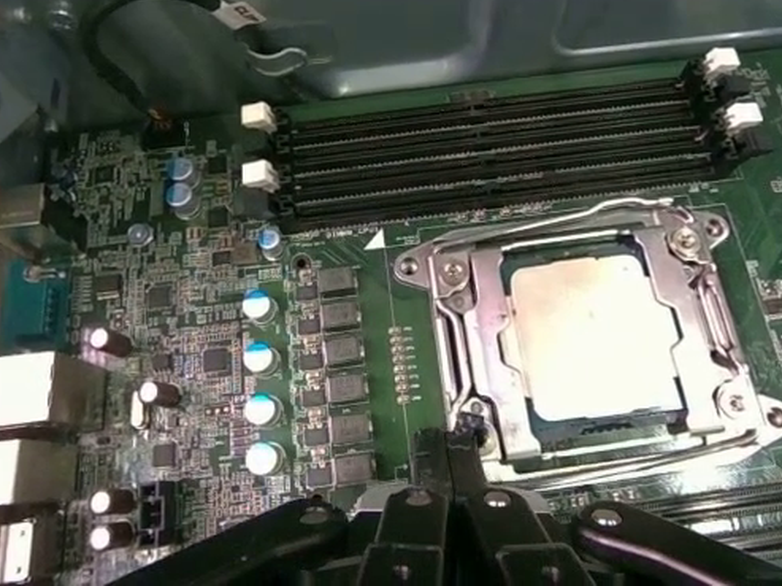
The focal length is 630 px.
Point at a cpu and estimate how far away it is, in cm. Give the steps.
Position in the image: (597, 329)
Edges: (504, 346), (676, 329)
Size in the image = sqrt((676 - 504)**2 + (346 - 329)**2) = 173 px
True size ~ 4.9 cm
Distance = focal length * true size / size in the image = 630 * 4.9 / 173 = 17.8 cm
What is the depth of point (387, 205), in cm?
19.6
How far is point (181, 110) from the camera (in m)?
0.210
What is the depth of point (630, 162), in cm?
20.2
